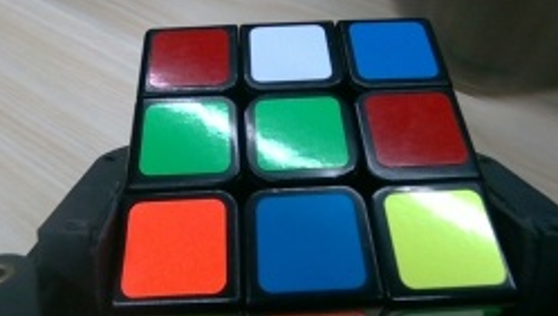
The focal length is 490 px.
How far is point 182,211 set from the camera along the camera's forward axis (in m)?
0.064

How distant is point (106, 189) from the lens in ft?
0.242

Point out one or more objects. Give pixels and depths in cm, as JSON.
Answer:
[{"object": "scrambled colour cube", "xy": [303, 180], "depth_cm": 6.7}]

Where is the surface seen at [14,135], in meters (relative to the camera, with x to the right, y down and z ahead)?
(-0.100, -0.008, 0.178)

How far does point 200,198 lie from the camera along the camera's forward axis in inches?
2.55

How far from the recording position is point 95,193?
72 millimetres

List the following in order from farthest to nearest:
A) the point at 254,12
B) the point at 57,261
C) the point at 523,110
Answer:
the point at 254,12, the point at 523,110, the point at 57,261

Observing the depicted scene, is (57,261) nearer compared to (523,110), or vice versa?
(57,261)

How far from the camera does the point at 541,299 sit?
0.221ft

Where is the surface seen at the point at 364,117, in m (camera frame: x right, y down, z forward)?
(0.012, -0.006, 0.072)

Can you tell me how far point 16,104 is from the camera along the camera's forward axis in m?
0.187

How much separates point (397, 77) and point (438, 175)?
0.018 metres

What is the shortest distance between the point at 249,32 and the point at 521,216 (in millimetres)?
50

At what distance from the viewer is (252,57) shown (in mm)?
78

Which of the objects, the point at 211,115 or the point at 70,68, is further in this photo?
the point at 70,68

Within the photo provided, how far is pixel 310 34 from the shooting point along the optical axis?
81mm

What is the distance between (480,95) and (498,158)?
0.031 m

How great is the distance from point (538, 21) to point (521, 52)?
0.050 feet
